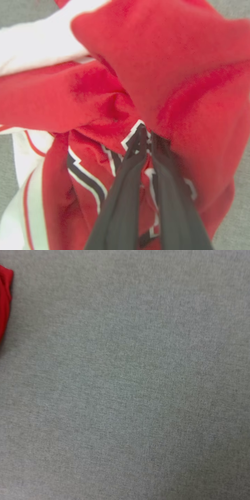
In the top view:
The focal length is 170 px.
Measure point column 247, row 228 to point column 245, row 14, straight line. [inches]

approx. 7.2 inches

How far from the camera would you say point column 5, row 182 is? [inches]

approx. 6.7 inches

What distance is point column 0, row 23 from the camera at? [inches]

approx. 7.4 inches

Tell me how far into the scene point column 222, row 12 sits, measured from the camera. [inches]

approx. 5.2 inches

